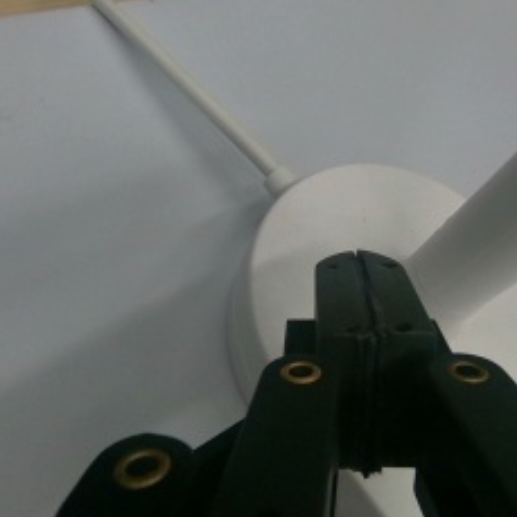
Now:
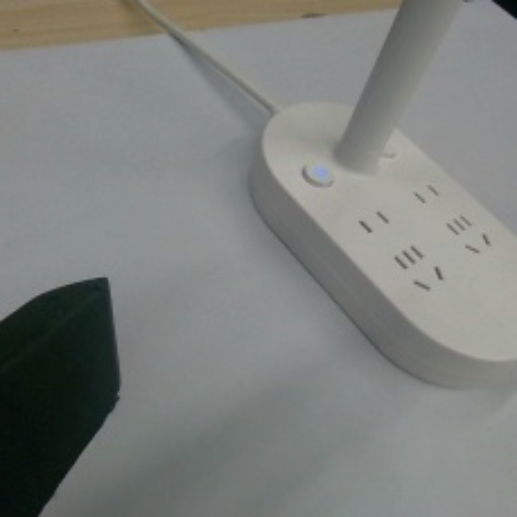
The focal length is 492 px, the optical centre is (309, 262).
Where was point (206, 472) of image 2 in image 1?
out of view
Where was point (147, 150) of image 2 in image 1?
[28, 263]
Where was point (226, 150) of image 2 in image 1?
[184, 248]
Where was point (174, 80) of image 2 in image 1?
[96, 100]
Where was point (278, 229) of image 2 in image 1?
hidden
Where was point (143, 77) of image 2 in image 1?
[36, 97]
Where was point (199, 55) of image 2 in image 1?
[145, 48]
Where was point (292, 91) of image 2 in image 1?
[299, 114]
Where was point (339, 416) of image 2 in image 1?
out of view
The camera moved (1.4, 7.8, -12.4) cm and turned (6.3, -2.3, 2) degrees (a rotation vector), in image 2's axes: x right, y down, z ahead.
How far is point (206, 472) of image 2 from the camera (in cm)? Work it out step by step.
Same point in image 1: out of view, so can't triangulate
Estimated depth ~ 17.6 cm
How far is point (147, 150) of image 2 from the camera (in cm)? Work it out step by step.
Same point in image 1: (28, 263)
Lens distortion: small
Corrected for the turn = (28, 263) rotated by (-6.3, 2.3, -2) degrees = (53, 326)
Disparity in y = 326 - 150 = 176 px
Pixels from centre = 326 - 262 = 64 px
Depth = (focal length * move down - pixels from centre * move ahead) / disparity = (492 * 7.8 - 64 * (-12.4)) / 176 = (3837.6 - (-793.6)) / 176 = 4631.2 / 176 = 26.3 cm
